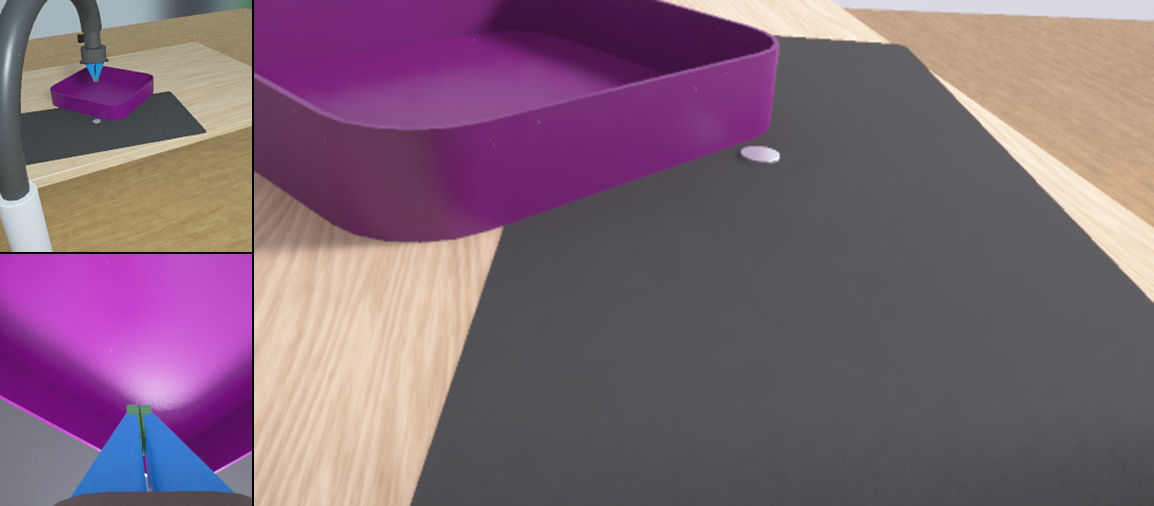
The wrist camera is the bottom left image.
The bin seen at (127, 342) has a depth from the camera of 7.6 in.
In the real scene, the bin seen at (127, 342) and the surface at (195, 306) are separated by 2.5 in, point to point.
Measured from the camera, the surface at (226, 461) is 8.3 in away.
